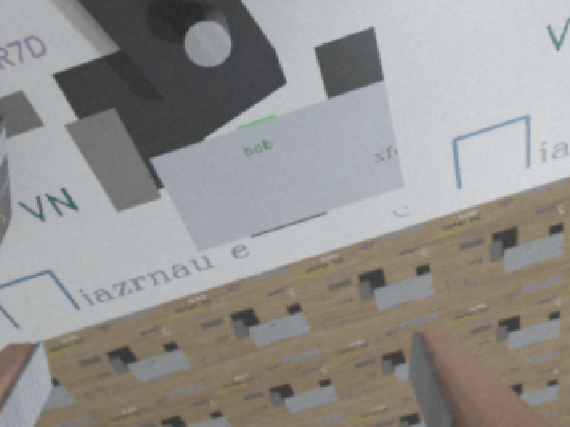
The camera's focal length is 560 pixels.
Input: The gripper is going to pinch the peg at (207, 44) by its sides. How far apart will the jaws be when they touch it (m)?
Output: 0.020 meters
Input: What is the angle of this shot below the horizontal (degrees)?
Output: 52°
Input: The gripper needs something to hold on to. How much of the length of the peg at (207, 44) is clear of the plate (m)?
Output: 0.022 meters
